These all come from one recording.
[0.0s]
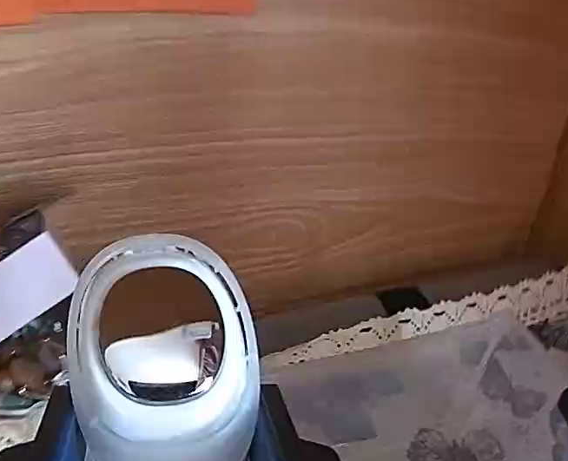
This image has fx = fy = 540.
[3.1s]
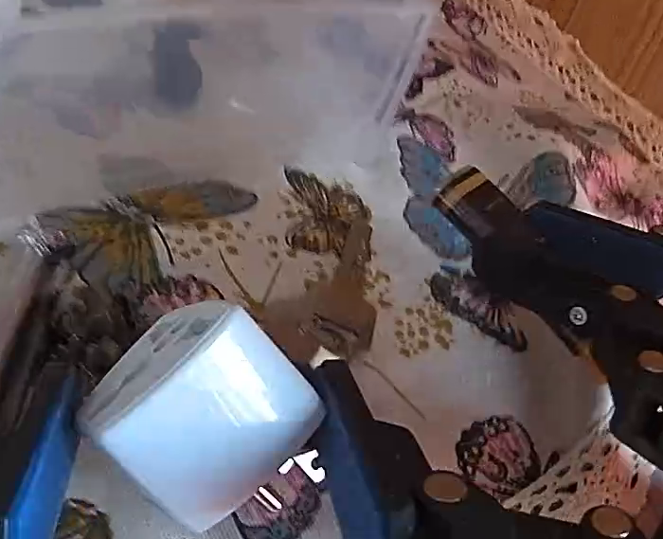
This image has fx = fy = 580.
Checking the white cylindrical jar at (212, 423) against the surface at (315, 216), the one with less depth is the white cylindrical jar at (212, 423).
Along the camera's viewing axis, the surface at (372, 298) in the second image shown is 19.7 cm out.
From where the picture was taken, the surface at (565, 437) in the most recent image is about 17.7 cm away.
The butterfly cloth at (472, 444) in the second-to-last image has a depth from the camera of 29.3 cm.
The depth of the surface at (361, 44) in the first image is 32.5 cm.
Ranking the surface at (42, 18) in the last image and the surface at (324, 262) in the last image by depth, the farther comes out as the surface at (324, 262) in the last image.
